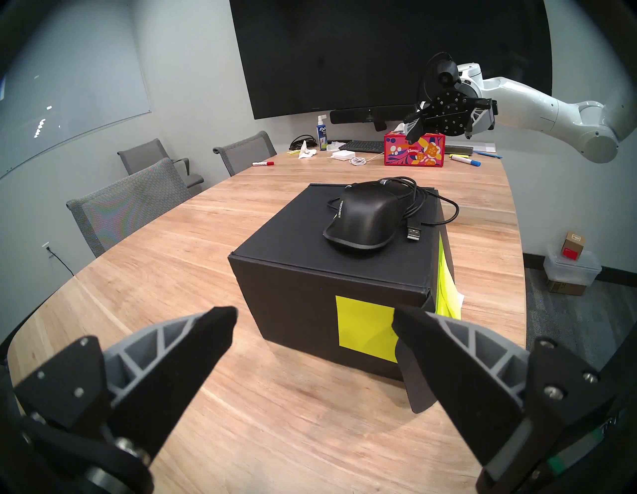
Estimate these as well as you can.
Comparing pixel (235, 154) with pixel (387, 147), the nearer to the camera is pixel (387, 147).
Out of pixel (183, 351) and pixel (187, 159), the one further from the camera is pixel (187, 159).
In camera coordinates, pixel (345, 90) has a depth of 48.4 inches.
Looking through the camera, pixel (413, 339) is about 3.7 inches away.
The vector from pixel (187, 159) to pixel (413, 339) has a length of 105.9 inches.
Looking through the camera, pixel (197, 266) is about 21.2 inches away.
A string stretched from pixel (235, 154) to pixel (197, 266) would measure 35.4 inches.
